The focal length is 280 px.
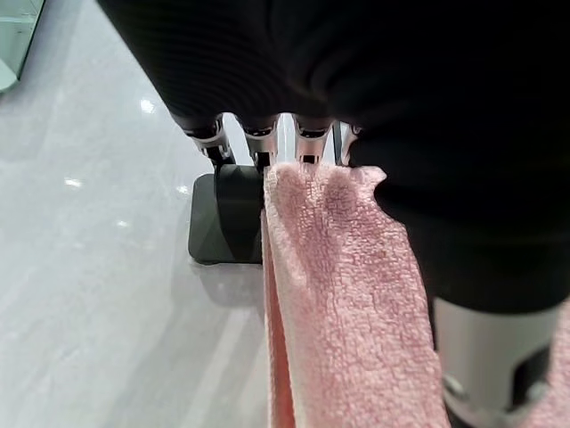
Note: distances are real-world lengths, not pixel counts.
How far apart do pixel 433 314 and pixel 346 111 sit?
5.4cm

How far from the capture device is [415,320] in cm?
12.6

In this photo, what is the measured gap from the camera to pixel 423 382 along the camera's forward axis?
120 millimetres

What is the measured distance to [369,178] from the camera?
0.492 ft

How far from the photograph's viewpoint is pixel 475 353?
0.201 feet

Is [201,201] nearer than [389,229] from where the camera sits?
No

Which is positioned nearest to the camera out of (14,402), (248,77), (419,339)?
(248,77)

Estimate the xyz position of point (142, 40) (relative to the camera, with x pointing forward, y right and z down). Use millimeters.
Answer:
(60, -33, -42)

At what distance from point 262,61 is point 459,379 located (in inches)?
3.48

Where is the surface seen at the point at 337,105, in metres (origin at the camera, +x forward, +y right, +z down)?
(0.063, 0.011, -0.028)

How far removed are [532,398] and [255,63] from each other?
10.2 centimetres

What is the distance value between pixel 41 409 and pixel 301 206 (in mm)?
197

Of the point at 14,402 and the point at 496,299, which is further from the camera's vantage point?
the point at 14,402

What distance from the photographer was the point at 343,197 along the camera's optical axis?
0.483 feet

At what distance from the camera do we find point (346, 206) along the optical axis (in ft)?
0.481

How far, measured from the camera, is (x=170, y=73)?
0.069 m

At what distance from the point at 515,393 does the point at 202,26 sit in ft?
0.341

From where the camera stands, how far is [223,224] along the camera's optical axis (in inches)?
6.71

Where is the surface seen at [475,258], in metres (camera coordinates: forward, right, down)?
(0.053, 0.036, 0.005)

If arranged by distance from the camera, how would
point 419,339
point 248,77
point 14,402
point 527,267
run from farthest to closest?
1. point 14,402
2. point 419,339
3. point 248,77
4. point 527,267

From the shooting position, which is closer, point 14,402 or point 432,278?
point 432,278

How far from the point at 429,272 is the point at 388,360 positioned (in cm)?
7.5

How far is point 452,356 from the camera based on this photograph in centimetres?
6.6
